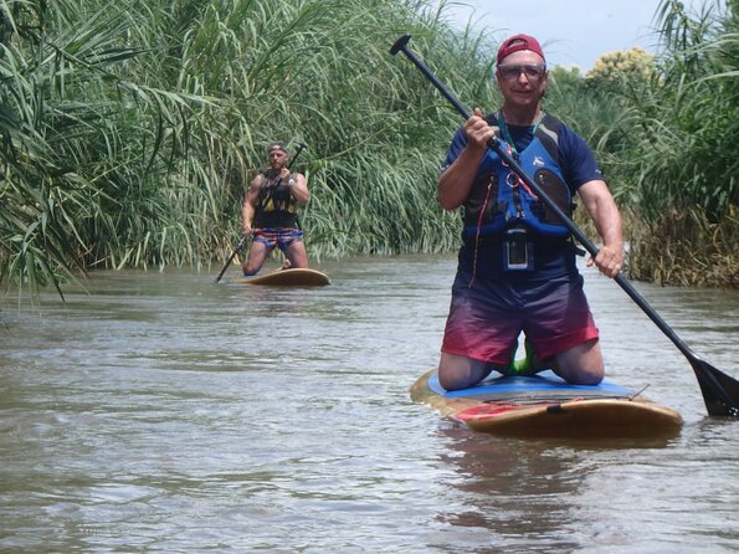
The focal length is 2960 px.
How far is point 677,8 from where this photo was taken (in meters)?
25.8

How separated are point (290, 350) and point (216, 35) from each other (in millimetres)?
16135

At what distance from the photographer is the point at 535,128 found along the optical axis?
40.0 ft

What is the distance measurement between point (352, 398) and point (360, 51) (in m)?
24.0

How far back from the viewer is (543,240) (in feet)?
39.5

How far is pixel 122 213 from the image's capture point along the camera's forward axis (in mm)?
29528

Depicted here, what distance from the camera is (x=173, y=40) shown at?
32.3 meters

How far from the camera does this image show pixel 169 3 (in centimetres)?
3279

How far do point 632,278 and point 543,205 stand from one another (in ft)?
57.9

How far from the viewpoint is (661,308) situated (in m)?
22.2

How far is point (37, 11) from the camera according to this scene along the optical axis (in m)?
14.5

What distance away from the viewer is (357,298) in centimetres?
2425

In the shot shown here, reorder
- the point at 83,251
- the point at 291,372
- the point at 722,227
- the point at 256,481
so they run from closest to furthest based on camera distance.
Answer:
the point at 256,481 < the point at 291,372 < the point at 722,227 < the point at 83,251

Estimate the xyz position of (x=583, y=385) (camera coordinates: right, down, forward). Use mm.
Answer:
(877, 446, 12127)

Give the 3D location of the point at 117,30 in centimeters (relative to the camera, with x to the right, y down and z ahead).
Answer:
(-141, -137, 1647)

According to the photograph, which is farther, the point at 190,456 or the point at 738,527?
the point at 190,456

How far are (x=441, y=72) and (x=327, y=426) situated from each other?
93.3 ft

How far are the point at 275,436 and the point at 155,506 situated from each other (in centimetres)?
244

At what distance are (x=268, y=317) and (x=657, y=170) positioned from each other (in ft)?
20.3

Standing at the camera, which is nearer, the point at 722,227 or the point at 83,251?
the point at 722,227

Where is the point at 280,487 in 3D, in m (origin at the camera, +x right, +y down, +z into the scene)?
(-0.27, 0.64, 9.05)

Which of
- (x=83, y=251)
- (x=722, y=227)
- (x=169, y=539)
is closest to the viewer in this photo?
(x=169, y=539)
